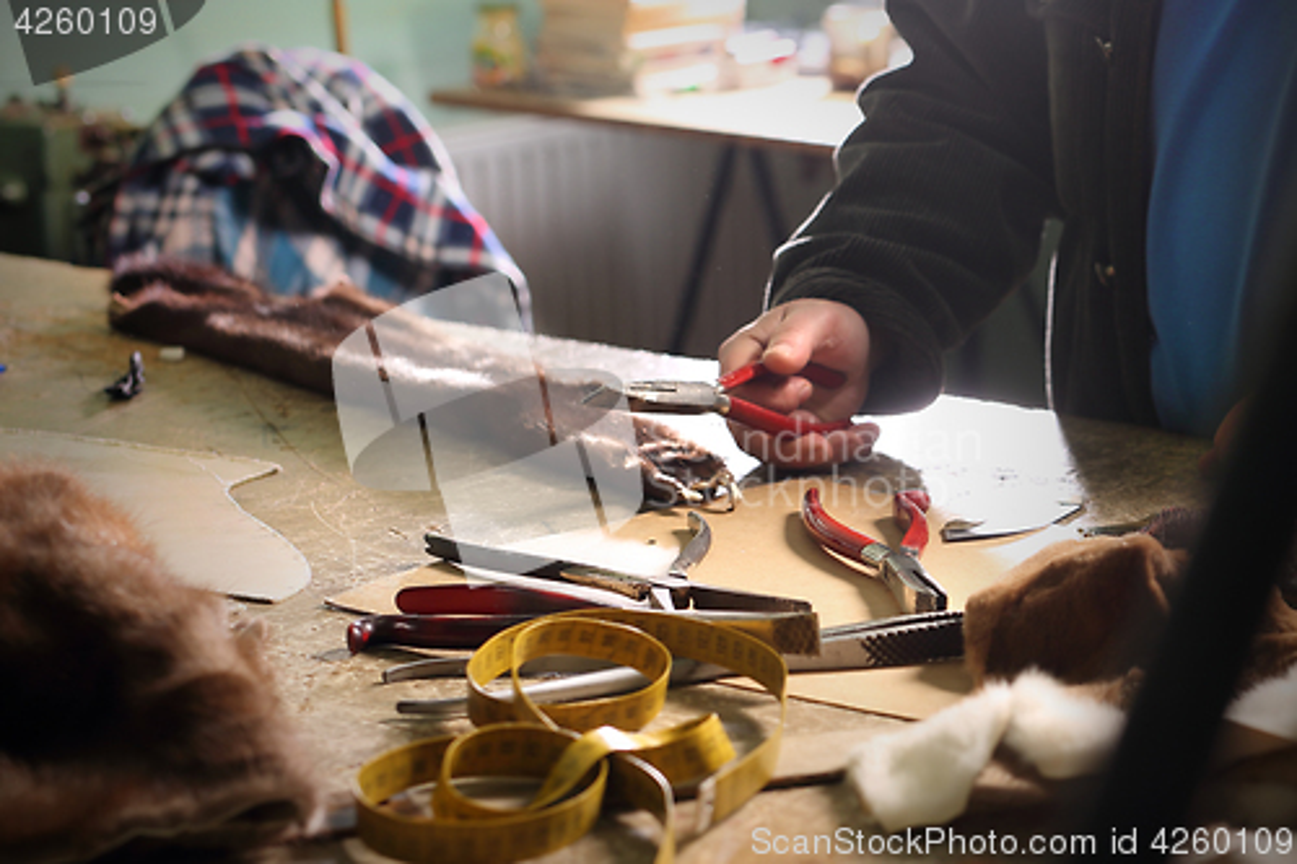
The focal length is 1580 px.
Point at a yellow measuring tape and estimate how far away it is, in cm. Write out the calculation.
Pixel: (574, 745)
Edge pixels: (361, 818), (787, 673)
Size in pixels = sqrt((787 - 361)**2 + (818 - 673)**2) = 450 px
Actual size ~ 19.5 cm
Depth = focal length * actual size / size in pixels = 1580 * 19.5 / 450 = 68.5 cm
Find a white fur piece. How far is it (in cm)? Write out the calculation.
Pixel: (929, 761)
Edge pixels: (865, 808), (1010, 704)
Size in pixels = sqrt((1010 - 865)**2 + (808 - 704)**2) = 178 px
Actual size ~ 7.4 cm
Depth = focal length * actual size / size in pixels = 1580 * 7.4 / 178 = 65.7 cm
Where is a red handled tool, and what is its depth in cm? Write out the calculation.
Pixel: (722, 398)
Edge pixels: (590, 395), (849, 421)
Size in pixels = sqrt((849 - 590)**2 + (421 - 395)**2) = 260 px
Actual size ~ 17.4 cm
Depth = focal length * actual size / size in pixels = 1580 * 17.4 / 260 = 105.7 cm
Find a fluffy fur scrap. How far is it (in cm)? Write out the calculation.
Pixel: (1072, 611)
Edge pixels: (966, 649), (1186, 559)
Size in pixels = sqrt((1186 - 966)**2 + (649 - 559)**2) = 238 px
Actual size ~ 10.9 cm
Depth = focal length * actual size / size in pixels = 1580 * 10.9 / 238 = 72.4 cm
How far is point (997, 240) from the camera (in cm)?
129.6
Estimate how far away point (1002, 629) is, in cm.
74.0
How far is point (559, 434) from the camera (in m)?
1.071
